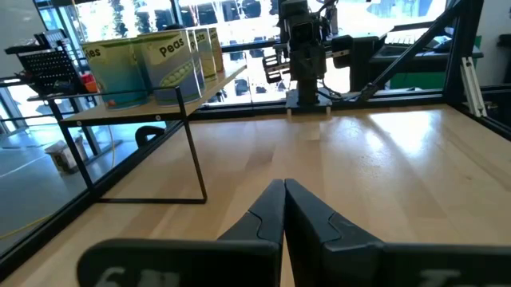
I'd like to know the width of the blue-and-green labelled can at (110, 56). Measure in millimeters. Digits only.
62
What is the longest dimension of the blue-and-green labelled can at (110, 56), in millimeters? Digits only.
95
